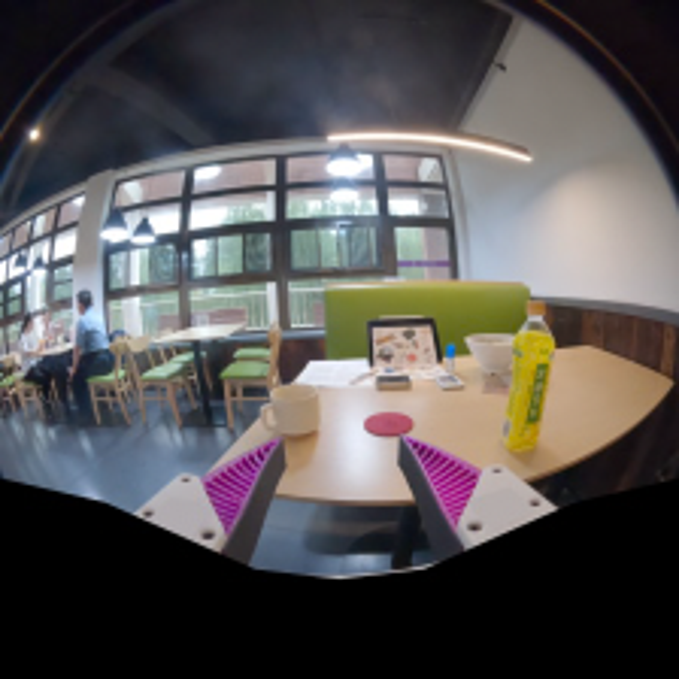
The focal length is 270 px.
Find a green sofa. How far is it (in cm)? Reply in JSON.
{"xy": [425, 310], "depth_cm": 148.8}
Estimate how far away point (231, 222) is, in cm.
313.5
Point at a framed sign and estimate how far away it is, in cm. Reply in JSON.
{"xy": [401, 344], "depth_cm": 90.7}
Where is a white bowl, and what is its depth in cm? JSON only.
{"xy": [492, 356], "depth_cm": 65.7}
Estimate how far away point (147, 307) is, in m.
3.015
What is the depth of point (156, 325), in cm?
308.1
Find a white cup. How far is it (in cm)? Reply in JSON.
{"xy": [292, 413], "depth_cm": 43.1}
